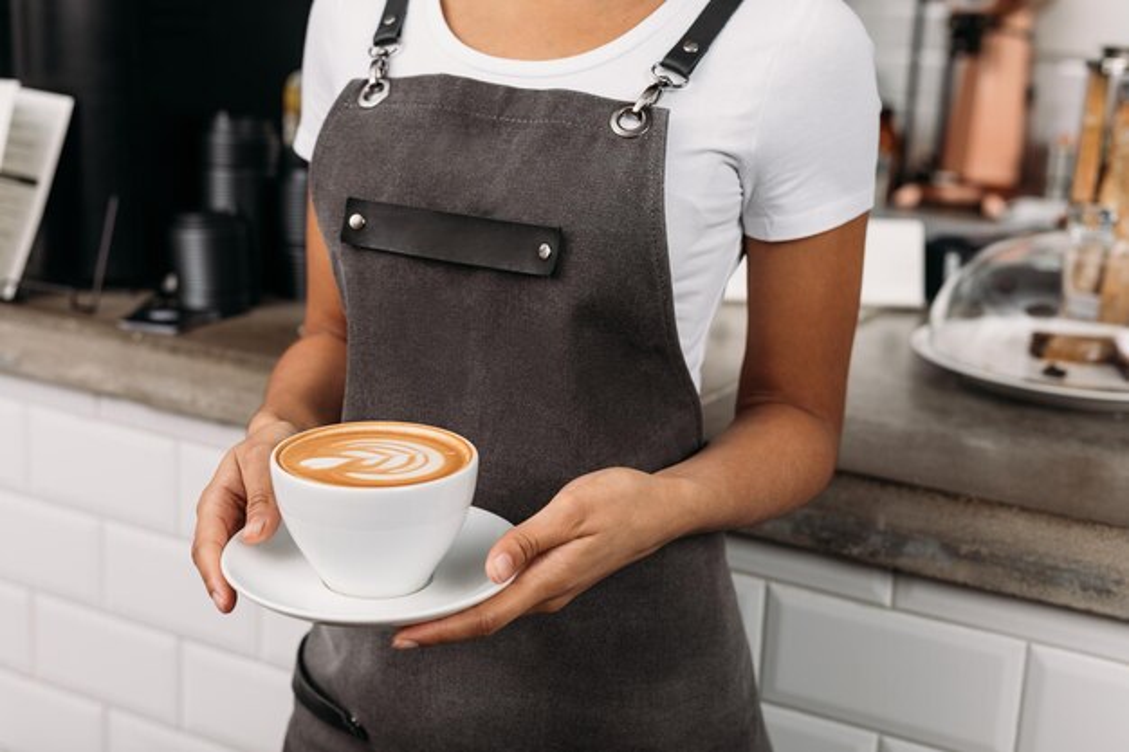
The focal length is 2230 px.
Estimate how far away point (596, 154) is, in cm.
133.5
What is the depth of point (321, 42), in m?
1.481
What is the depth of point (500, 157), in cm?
135.4
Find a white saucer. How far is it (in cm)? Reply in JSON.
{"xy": [325, 605], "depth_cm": 118.2}
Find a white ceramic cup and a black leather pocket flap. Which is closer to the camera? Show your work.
White ceramic cup: at (374, 523), depth: about 118.1 cm
Black leather pocket flap: at (451, 237), depth: about 135.4 cm
Comparison: 118.1 < 135.4
Closer to the camera: white ceramic cup
